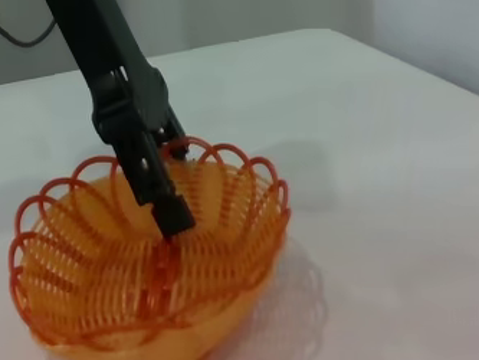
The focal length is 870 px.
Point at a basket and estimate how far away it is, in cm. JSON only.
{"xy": [133, 303], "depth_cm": 45.0}
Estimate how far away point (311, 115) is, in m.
0.69
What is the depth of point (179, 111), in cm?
72.0
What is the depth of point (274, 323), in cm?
44.6
